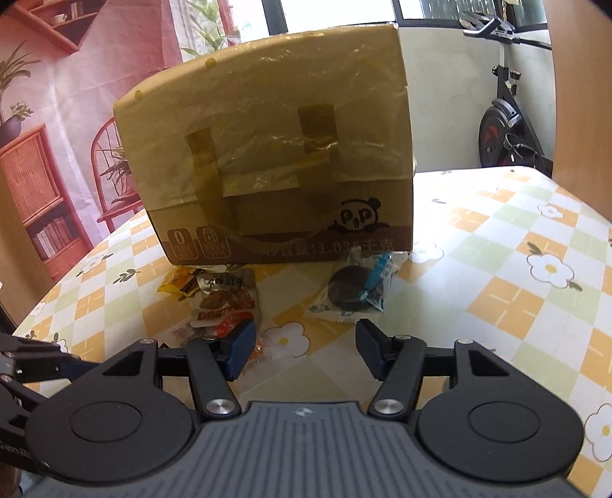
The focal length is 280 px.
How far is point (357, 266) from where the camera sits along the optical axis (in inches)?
9.70

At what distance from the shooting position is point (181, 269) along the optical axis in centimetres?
31.9

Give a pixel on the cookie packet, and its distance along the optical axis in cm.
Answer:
(354,291), 21.6 cm

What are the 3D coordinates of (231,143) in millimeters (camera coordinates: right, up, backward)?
(-64, 98, -235)

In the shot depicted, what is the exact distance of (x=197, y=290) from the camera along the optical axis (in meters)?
0.291

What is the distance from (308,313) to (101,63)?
117.5 cm

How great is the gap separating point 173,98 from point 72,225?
2.968ft

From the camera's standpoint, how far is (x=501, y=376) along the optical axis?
0.202ft

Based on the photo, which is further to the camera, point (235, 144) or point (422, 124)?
point (422, 124)

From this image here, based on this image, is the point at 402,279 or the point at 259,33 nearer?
the point at 402,279

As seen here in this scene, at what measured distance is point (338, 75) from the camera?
185 millimetres

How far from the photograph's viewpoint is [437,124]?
1399 millimetres

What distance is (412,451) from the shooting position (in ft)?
0.135

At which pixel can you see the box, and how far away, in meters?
(275,161), 0.237 meters

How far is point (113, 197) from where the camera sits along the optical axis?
0.897 metres

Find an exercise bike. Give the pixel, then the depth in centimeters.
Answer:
(501, 126), 99.7 centimeters

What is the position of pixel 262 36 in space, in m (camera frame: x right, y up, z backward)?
(-0.261, 1.367, -1.401)

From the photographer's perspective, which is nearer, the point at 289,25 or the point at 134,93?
the point at 134,93

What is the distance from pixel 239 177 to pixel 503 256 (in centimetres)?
26.9

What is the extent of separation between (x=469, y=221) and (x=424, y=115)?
1.408 m
